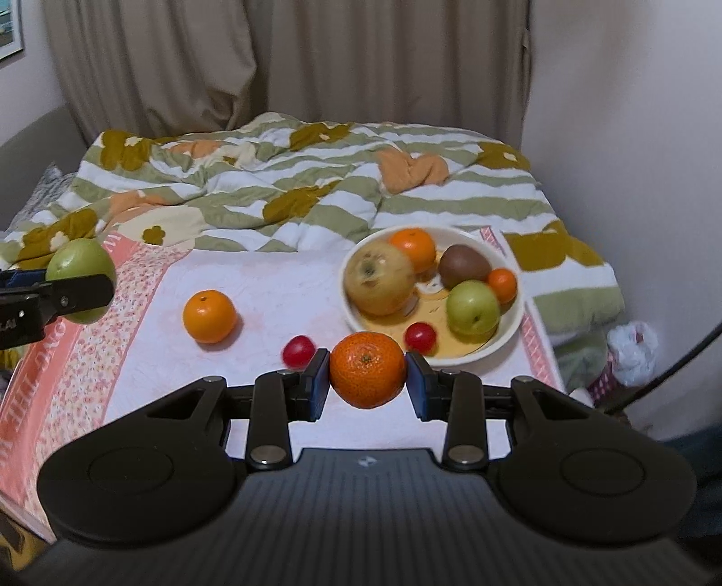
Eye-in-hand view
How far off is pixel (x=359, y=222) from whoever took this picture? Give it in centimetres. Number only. 74.9
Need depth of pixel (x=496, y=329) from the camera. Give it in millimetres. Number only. 327
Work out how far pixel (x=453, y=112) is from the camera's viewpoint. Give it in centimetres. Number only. 132.1
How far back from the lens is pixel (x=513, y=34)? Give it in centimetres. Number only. 96.2
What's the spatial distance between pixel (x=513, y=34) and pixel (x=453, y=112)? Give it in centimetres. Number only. 46.4
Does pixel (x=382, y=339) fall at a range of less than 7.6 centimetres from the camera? No
